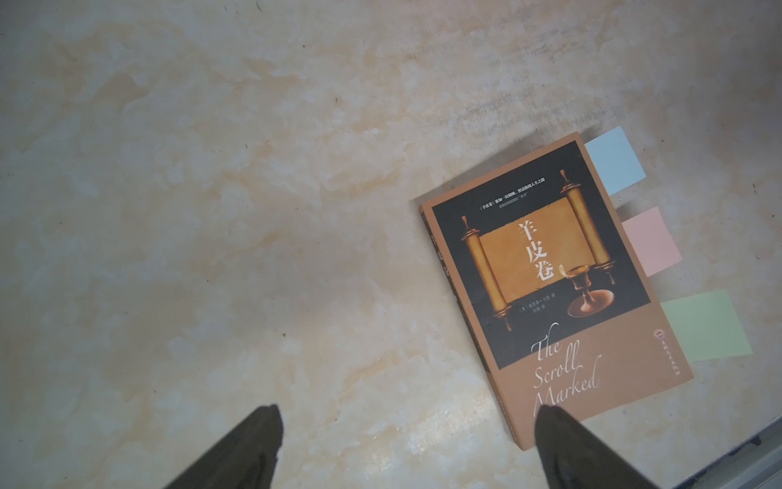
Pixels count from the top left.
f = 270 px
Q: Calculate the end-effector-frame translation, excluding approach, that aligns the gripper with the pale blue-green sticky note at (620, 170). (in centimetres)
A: 19.9 cm to the right, 4.0 cm up
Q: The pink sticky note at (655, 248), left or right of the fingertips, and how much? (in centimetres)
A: 24.6 cm to the right
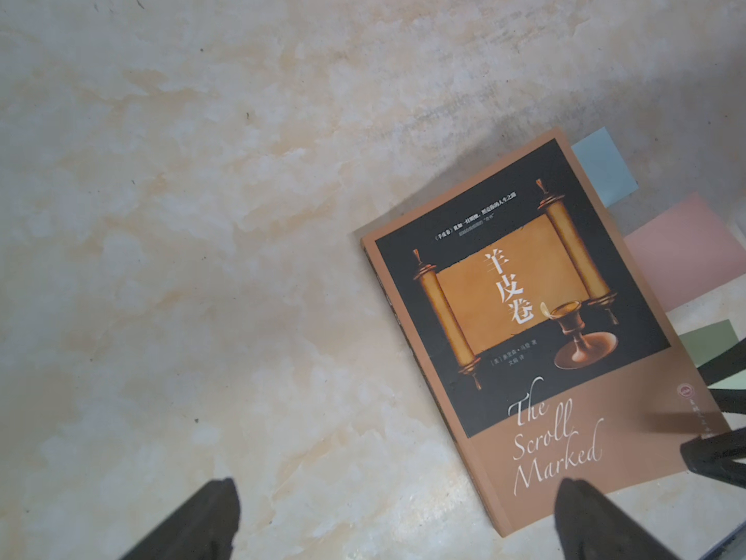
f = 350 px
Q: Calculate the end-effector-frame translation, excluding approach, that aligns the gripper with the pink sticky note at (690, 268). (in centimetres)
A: 18.7 cm to the right, 0.1 cm up
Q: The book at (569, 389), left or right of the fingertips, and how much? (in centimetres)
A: 11.4 cm to the right
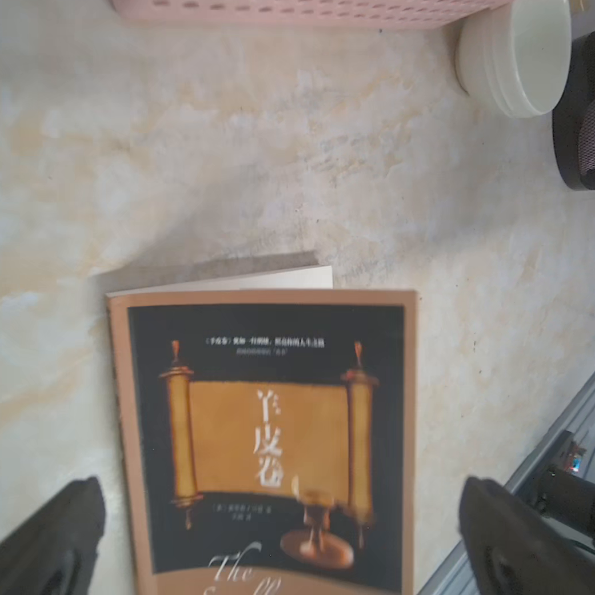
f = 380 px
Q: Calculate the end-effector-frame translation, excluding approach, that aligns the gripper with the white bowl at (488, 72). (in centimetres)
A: 17.6 cm to the right, 7.8 cm up
